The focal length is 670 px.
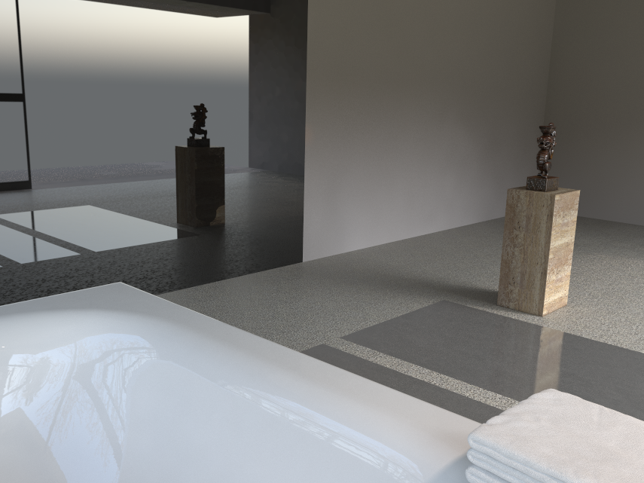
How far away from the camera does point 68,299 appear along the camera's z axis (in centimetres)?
222

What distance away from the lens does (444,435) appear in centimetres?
139

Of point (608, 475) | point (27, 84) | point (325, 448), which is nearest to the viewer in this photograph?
point (608, 475)

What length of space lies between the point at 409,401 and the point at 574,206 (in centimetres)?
265

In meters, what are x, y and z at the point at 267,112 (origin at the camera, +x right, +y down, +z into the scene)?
(-0.36, -0.84, 4.36)

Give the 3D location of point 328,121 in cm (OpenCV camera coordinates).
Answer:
(5, -86, 479)

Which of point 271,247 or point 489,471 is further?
point 271,247

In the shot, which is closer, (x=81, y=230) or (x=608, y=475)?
(x=608, y=475)

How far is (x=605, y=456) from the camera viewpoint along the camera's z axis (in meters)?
1.08

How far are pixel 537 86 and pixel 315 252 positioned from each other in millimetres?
3537

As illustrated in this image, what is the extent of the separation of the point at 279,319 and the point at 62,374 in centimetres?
168

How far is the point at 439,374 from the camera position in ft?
9.62

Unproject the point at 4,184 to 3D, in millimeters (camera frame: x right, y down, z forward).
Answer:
(-1518, -274, 3242)

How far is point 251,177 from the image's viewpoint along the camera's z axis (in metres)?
4.35

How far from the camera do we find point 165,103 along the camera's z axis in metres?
3.80

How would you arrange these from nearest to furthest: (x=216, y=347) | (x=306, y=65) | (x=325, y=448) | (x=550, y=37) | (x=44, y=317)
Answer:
1. (x=325, y=448)
2. (x=216, y=347)
3. (x=44, y=317)
4. (x=306, y=65)
5. (x=550, y=37)

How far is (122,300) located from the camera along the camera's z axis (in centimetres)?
223

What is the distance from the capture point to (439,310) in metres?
3.83

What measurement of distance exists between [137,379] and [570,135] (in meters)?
6.17

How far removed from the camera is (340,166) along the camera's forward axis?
495 centimetres

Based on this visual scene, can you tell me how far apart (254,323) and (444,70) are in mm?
3223

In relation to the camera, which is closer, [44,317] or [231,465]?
[231,465]

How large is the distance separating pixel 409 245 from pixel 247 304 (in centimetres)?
203
